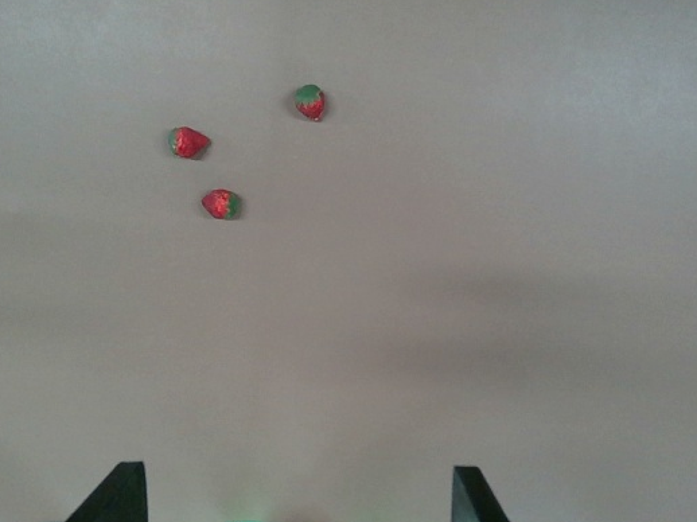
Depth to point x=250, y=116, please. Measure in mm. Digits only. 564
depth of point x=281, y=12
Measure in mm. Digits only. 541
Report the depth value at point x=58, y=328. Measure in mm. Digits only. 609
